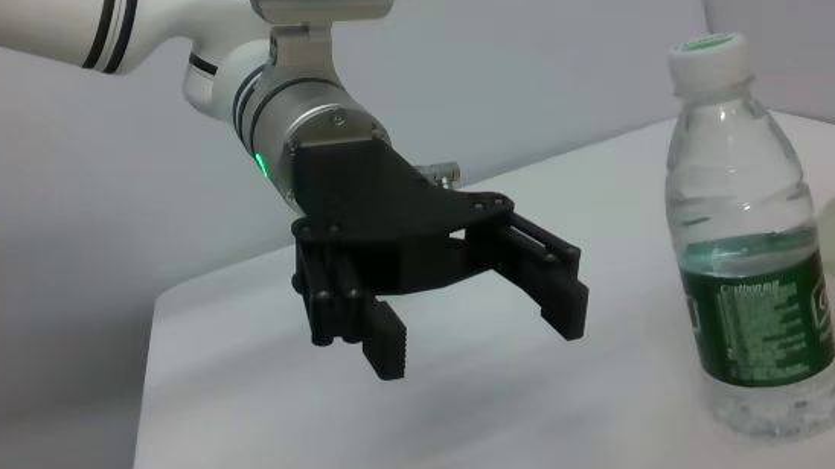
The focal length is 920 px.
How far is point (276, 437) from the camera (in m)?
0.535
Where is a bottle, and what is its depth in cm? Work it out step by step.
Pixel: (739, 201)
Edges: (702, 38), (789, 436)
Size in pixels = √((789 - 702)² + (436 - 38)²) = 407 px
True size ≈ 18.0 cm
Distance from the camera = focal length × true size / size in pixels = 920 × 18.0 / 407 = 40.7 cm
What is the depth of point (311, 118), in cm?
43.0
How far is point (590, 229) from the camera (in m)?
0.711
